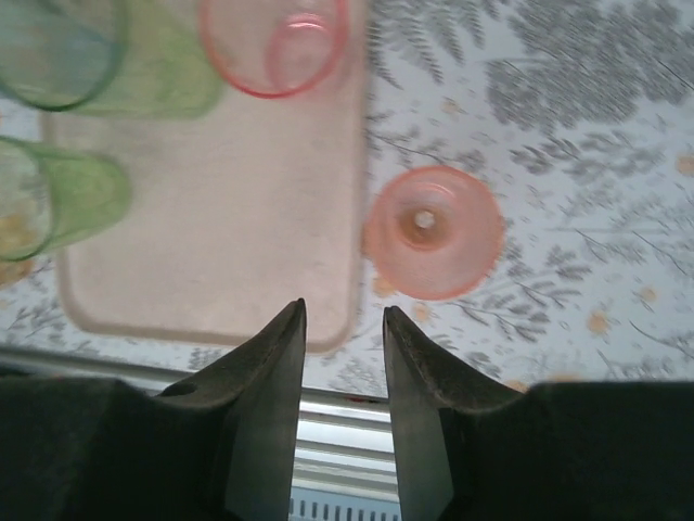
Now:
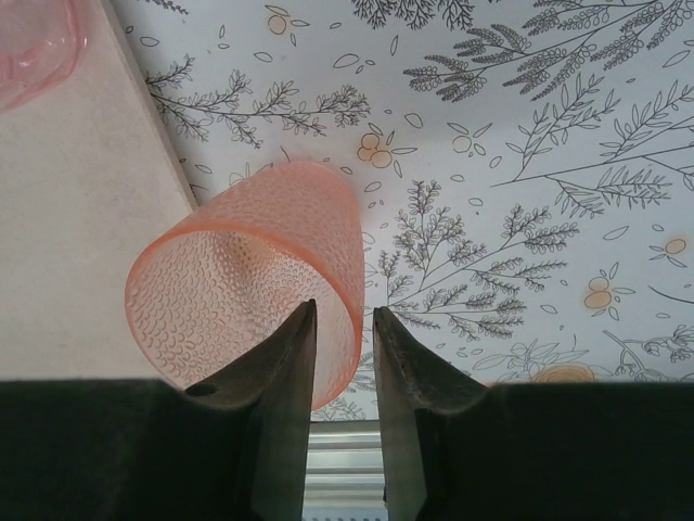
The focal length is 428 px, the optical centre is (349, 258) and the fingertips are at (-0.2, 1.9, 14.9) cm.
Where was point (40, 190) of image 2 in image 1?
[252, 160]
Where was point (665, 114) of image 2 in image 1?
[649, 211]
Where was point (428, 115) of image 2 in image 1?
[517, 178]
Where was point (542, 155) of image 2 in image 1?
[577, 217]
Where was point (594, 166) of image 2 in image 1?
[606, 231]
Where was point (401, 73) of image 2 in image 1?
[508, 151]
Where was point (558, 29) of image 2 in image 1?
[597, 151]
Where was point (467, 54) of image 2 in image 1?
[547, 151]
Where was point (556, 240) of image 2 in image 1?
[577, 274]
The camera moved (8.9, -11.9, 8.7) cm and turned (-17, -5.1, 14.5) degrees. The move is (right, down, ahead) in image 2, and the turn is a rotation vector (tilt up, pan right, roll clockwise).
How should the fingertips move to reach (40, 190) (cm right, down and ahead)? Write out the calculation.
Same point in image 1: (252, 160)
Lens distortion: small
Without the rotation = (252, 160) rotated by (17, 5.1, -14.5) degrees = (242, 44)
Parallax in x = 242 - 40 = 202 px
Pixels from centre = 242 - 349 = -107 px
Depth = (focal length * move right - pixels from centre * move ahead) / parallax = (428 * 8.9 - (-107) * 8.7) / 202 = (3809.2 - (-930.9)) / 202 = 4740.1 / 202 = 23.5 cm
Right of the camera ~ -17.2 cm
Down from the camera ~ -3.8 cm
From the fingertips = (right, down, depth) - fingertips = (-17.2, -3.8, 23.5) - (-0.2, 1.9, 14.9) = (-17.0, -5.7, 8.6) cm
Between the fingers? no
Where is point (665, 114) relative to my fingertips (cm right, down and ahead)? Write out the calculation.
Same point in image 1: (649, 211)
Lens distortion: small
Without the rotation = (649, 211) rotated by (17, 5.1, -14.5) degrees = (706, -32)
Parallax in y = -32 - 114 = -146 px
Pixels from centre = -32 - 258 = -290 px
Depth = (focal length * move down - pixels from centre * move ahead) / parallax = (428 * (-11.9) - (-290) * 8.7) / (-146) = (-5093.2 - (-2523)) / (-146) = -2570.2 / (-146) = 17.6 cm
Right of the camera ~ 13.2 cm
Down from the camera ~ -6.0 cm
From the fingertips = (right, down, depth) - fingertips = (13.2, -6.0, 17.6) - (-0.2, 1.9, 14.9) = (13.4, -7.9, 2.7) cm
Between the fingers? no
